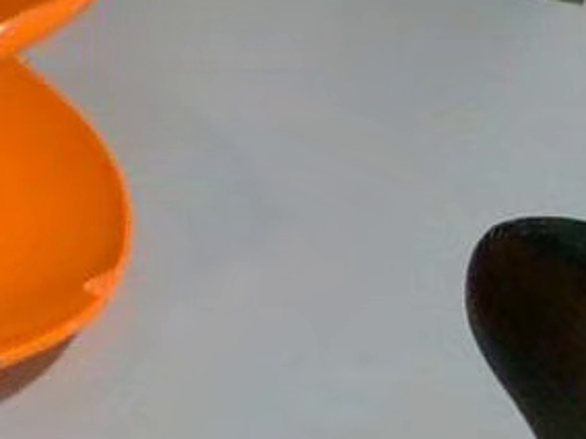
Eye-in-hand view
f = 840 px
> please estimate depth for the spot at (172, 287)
about 24.8 centimeters
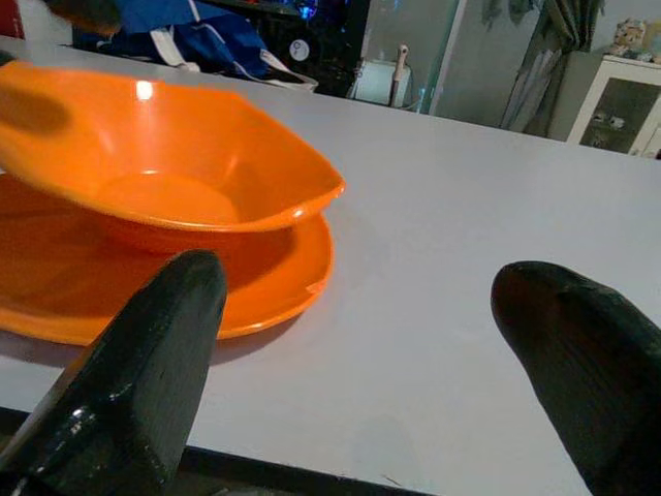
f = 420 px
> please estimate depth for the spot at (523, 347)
about 9.2 centimeters
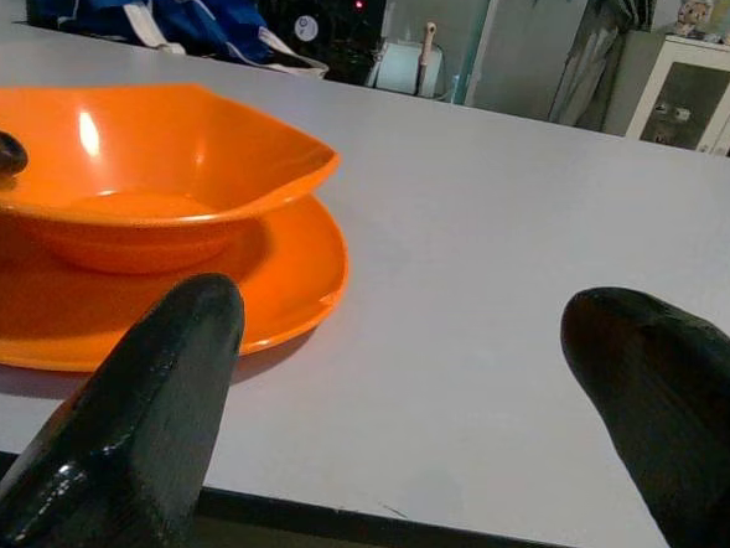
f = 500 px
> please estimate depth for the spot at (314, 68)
about 82.0 centimeters
